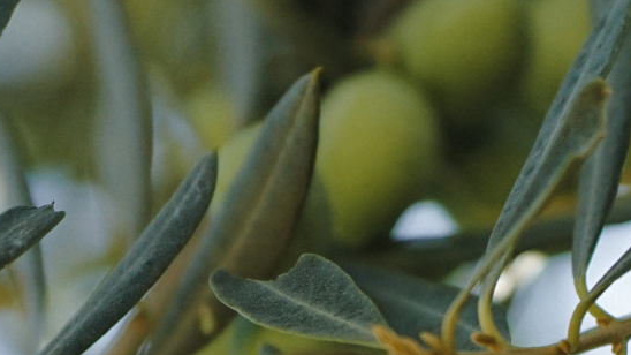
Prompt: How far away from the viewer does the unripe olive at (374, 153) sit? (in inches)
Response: 11.2 in

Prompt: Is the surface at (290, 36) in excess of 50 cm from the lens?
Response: no

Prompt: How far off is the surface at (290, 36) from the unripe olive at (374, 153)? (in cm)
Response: 2.3 cm

